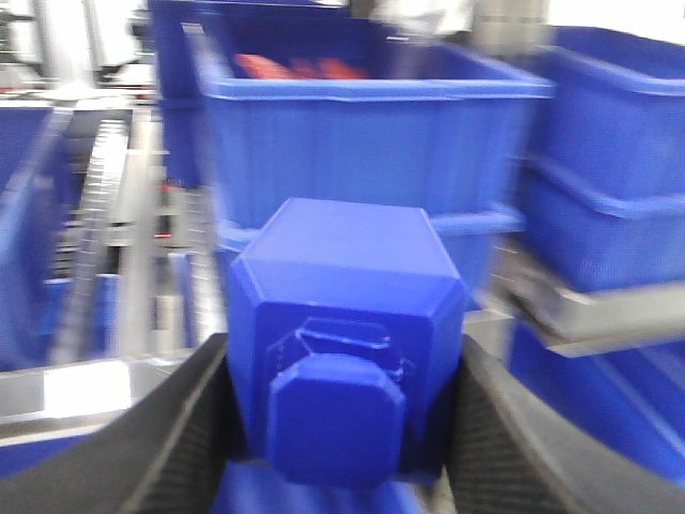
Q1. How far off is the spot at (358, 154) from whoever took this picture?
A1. Approx. 571 millimetres

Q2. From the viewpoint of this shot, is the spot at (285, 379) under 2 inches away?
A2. No

